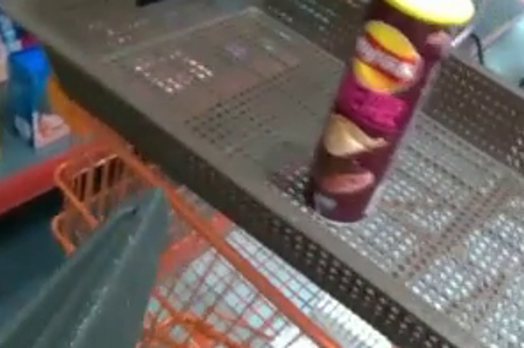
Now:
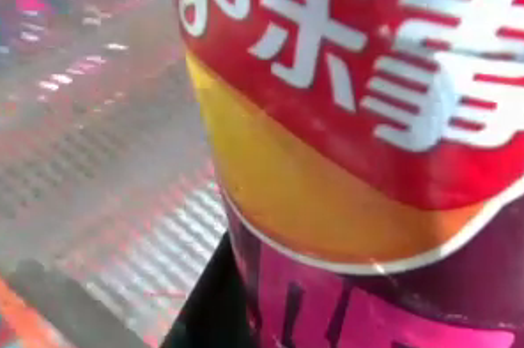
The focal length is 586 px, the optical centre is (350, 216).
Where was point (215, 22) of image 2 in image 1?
moved
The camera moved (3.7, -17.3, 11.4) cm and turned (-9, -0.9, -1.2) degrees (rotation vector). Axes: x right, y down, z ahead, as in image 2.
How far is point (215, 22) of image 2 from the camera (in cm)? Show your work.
Match in image 1: it moved, so can't triangulate
Estimated depth ≈ 5.2 cm
